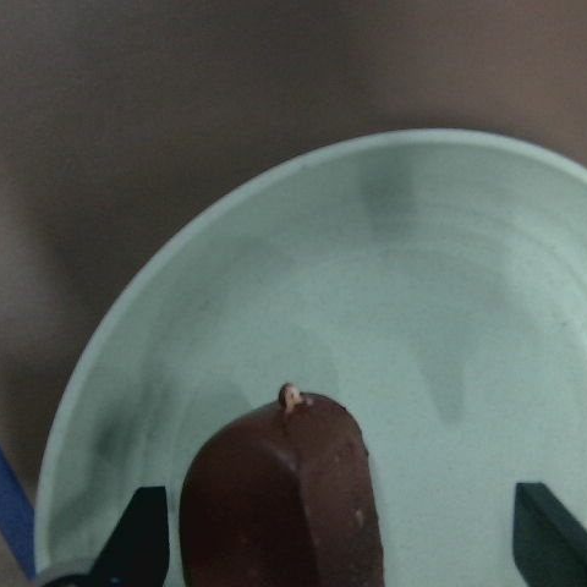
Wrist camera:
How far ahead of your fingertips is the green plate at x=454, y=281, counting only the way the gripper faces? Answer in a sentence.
For the fingertips to be even with the green plate at x=454, y=281, the arm must advance 0.5 inches.
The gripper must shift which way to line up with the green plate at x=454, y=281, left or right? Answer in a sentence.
To center on the green plate at x=454, y=281, the arm must translate right.
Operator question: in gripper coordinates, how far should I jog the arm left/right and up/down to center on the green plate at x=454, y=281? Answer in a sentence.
Aligning the claw with the green plate at x=454, y=281 in gripper coordinates takes 1.4 inches right and 2.4 inches up.
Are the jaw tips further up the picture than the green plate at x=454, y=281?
No.
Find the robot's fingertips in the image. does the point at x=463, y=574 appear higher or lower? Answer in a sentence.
The point at x=463, y=574 is lower in the image.
